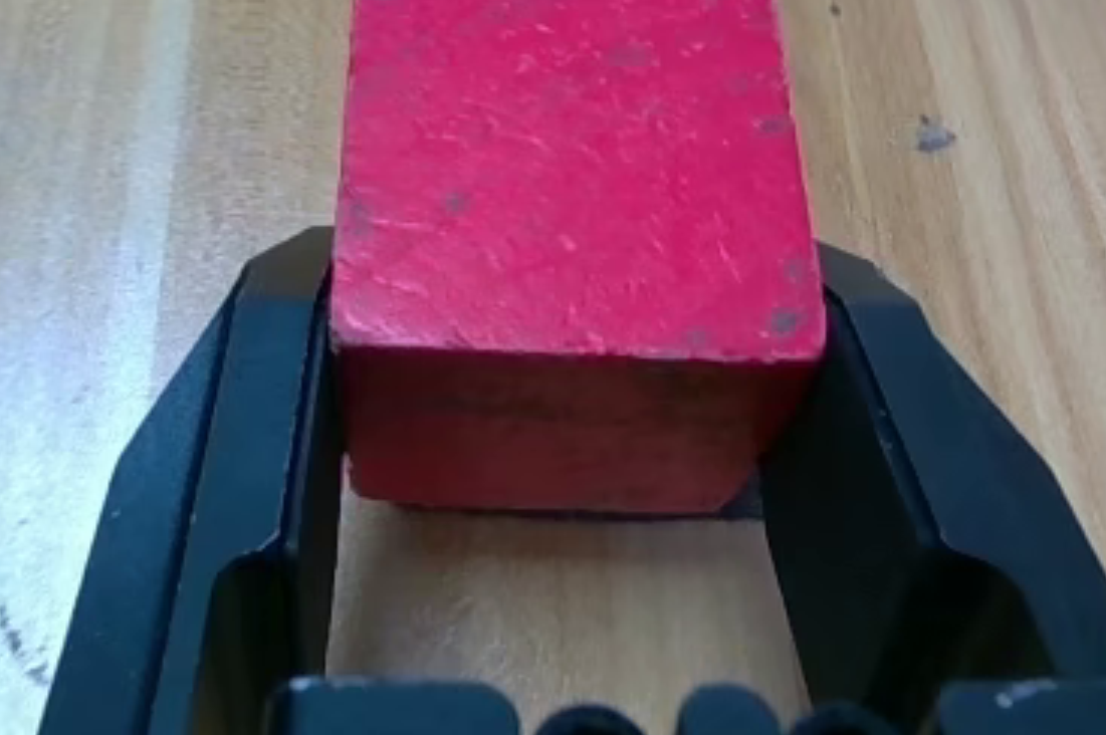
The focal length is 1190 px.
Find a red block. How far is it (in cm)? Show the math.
Position in the image: (583, 317)
Edge pixels: (340, 234), (816, 248)
Apparent size = √((816 - 340)² + (248 - 234)²) = 476 px
Actual size ≈ 3.9 cm
Depth = focal length · actual size / apparent size = 1190 · 3.9 / 476 = 9.8 cm
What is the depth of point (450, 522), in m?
0.148
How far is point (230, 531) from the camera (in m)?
0.080
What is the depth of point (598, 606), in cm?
14.4
